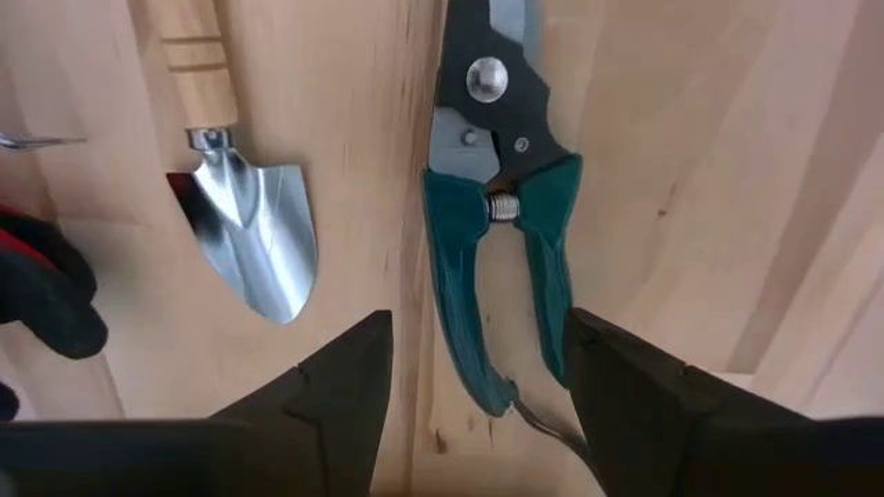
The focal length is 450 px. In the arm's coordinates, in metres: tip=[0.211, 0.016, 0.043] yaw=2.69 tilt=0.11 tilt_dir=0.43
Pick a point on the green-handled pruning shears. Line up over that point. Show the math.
Green-handled pruning shears: at (495, 213)
Where the gripper would land: (480, 256)
Gap right in the image ≈ 0.004 m
Gap up in the image ≈ 0.013 m
Image right, in the arm's axes = (cos(yaw), sin(yaw)) = (cos(2.69), sin(2.69)) = (-0.900, 0.436)
Image up, in the arm's axes = (-sin(yaw), cos(yaw)) = (-0.436, -0.900)
Move = gap right · image right + gap up · image up = 0.004 · (-0.900, 0.436) + 0.013 · (-0.436, -0.900) = (-0.009, -0.010) m
New position = tip + move = (0.211, 0.016) + (-0.009, -0.010) = (0.202, 0.006) m
Length of the move = √((-0.009)² + (-0.010)²) = 0.013 m
Lined up before moving (within 0.02 m)? 0.013 < 0.02, so yes
